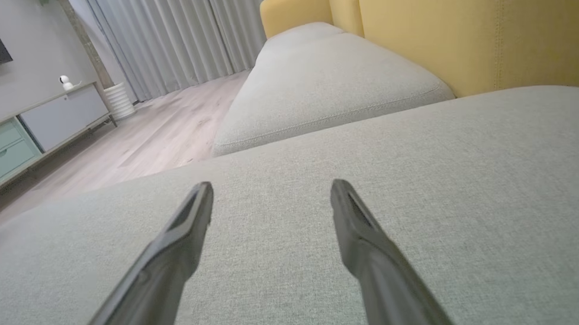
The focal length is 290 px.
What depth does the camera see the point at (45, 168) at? approximately 2.254 meters
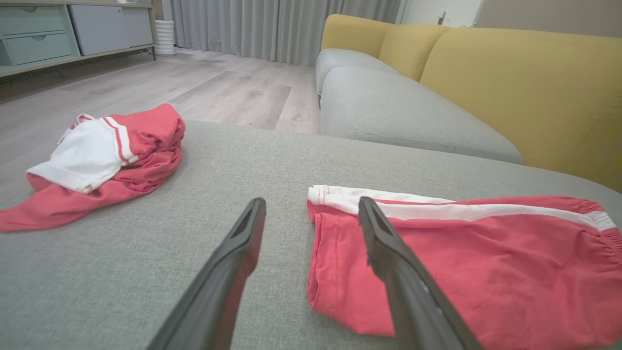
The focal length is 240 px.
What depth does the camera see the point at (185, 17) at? approximately 3.106 meters
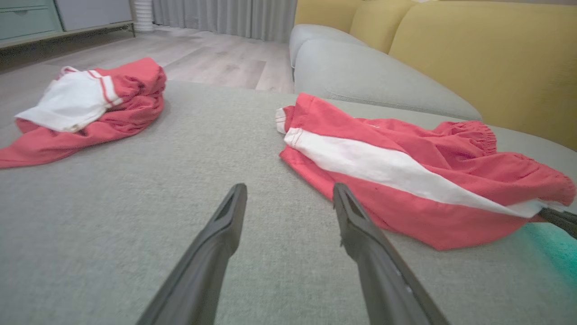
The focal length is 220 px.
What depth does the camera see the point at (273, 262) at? approximately 0.164 meters
